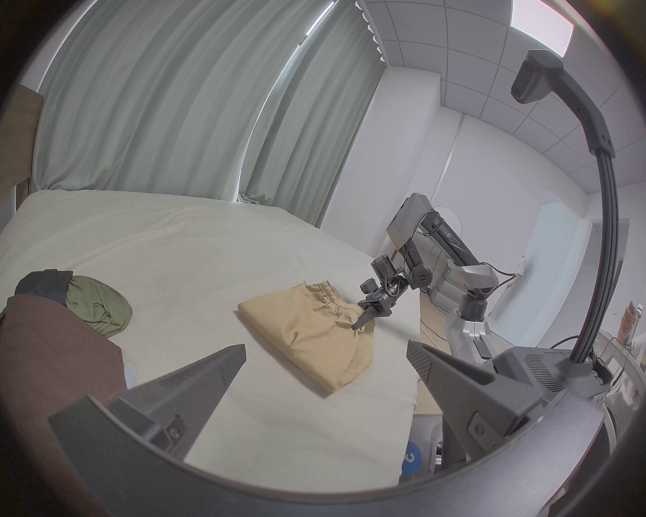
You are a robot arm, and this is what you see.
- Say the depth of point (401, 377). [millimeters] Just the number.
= 325
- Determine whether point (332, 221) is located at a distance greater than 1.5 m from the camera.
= Yes.
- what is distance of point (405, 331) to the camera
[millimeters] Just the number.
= 512
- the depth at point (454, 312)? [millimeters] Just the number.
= 452
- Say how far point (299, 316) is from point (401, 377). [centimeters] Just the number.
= 27.2
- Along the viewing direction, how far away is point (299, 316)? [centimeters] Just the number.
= 34.6
